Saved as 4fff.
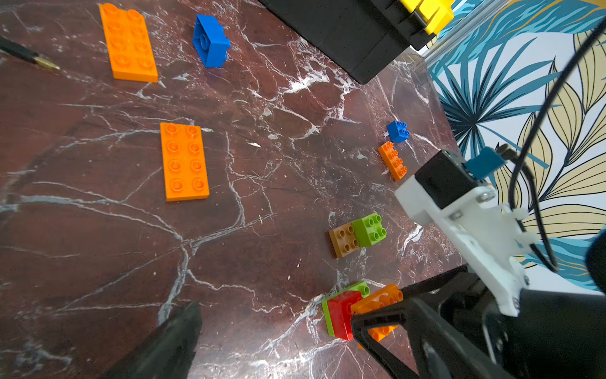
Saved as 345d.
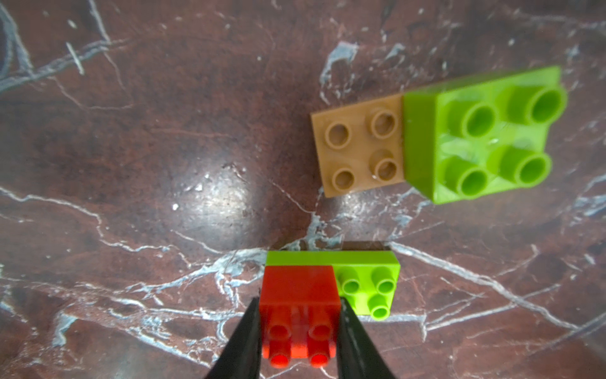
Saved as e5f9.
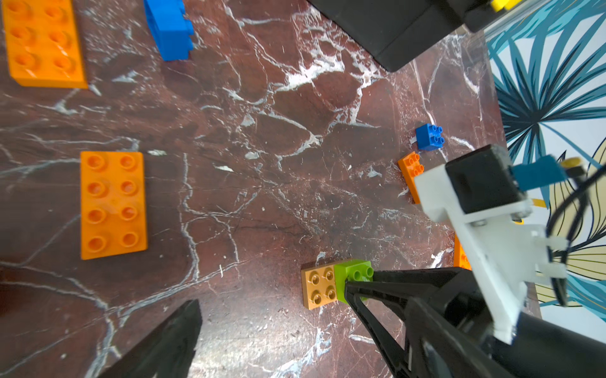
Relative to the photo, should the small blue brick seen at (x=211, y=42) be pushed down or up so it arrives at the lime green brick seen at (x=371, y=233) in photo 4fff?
down
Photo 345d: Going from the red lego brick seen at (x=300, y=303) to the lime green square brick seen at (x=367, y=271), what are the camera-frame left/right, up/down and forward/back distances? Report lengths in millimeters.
32mm to the right, 4mm up and 18mm forward
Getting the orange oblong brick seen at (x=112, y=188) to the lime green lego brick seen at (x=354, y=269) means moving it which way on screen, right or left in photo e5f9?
right
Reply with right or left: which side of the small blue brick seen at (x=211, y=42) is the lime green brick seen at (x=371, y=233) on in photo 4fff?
right
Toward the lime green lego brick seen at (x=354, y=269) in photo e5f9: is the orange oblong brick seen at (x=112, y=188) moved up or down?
down
